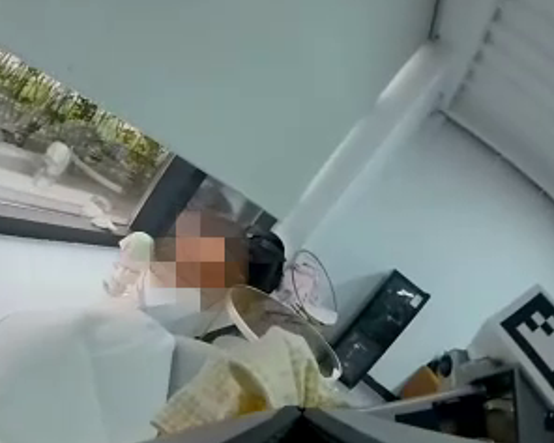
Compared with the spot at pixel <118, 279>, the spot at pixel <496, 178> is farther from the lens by 6 feet.
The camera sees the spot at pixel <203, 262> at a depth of 4 feet.
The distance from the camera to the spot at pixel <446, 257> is 8 feet.
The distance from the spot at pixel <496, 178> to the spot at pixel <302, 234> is 7 feet.
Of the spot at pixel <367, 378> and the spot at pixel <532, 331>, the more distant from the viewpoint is the spot at pixel <367, 378>.
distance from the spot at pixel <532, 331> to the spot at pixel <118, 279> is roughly 3 feet
